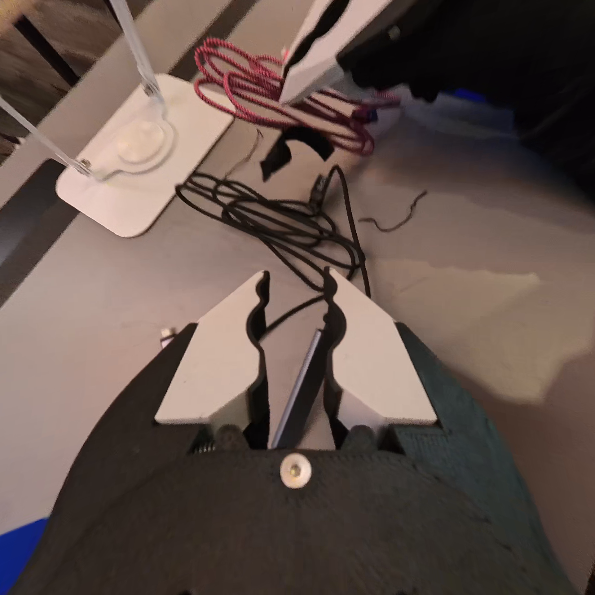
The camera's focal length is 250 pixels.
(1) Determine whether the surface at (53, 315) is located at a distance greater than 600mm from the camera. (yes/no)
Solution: no
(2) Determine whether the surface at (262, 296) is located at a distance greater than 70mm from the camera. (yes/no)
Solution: yes
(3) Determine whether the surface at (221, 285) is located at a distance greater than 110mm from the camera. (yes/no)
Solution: yes
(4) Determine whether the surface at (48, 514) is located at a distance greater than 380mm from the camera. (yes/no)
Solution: no
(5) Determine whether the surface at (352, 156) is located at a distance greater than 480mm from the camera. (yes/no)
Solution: no
